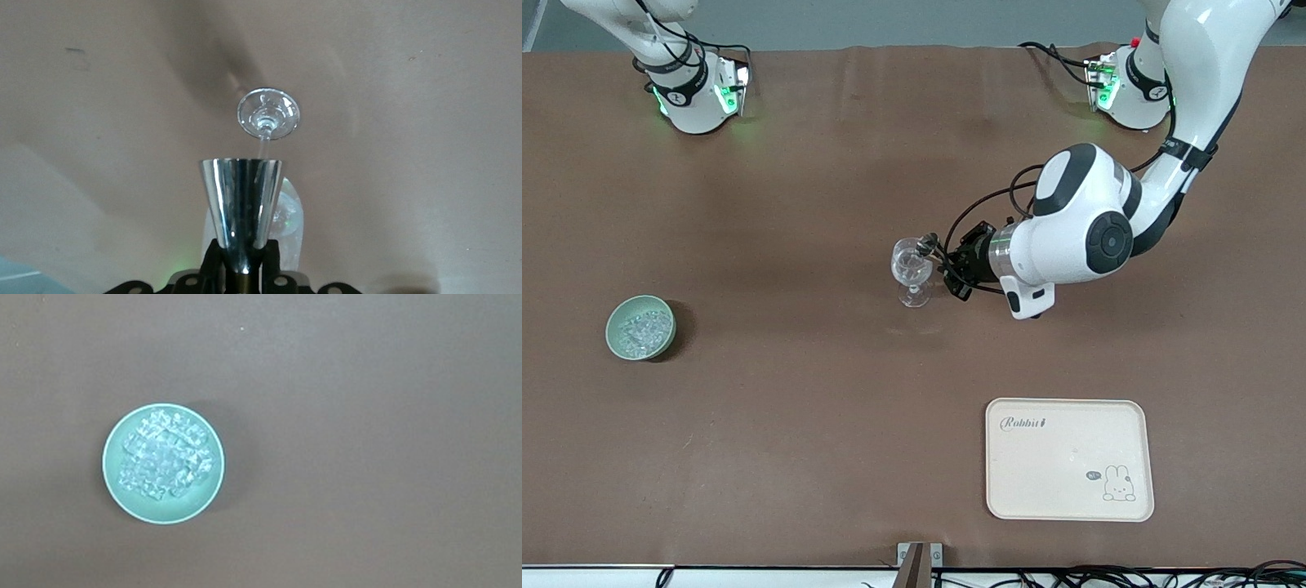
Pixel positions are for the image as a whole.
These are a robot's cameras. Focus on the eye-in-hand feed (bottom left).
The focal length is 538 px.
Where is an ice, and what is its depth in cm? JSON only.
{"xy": [165, 456], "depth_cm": 61.8}
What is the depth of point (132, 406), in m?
0.633
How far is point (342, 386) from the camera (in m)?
0.627
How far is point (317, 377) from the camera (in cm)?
62.6
